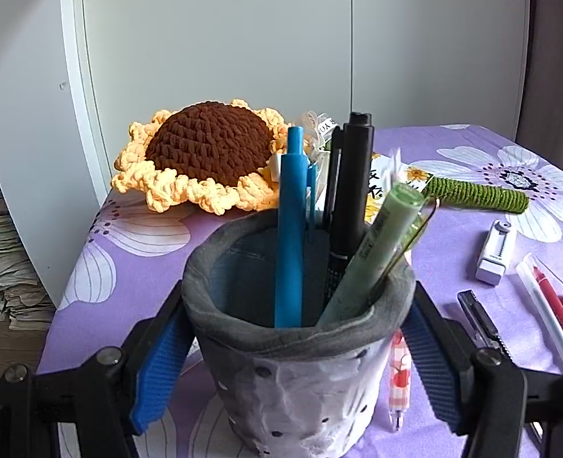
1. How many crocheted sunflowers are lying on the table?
There is one crocheted sunflower on the table.
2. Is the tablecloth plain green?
No, it isn't.
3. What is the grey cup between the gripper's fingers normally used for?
Holding pens and markers
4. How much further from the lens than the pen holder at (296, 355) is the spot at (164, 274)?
17.6 cm.
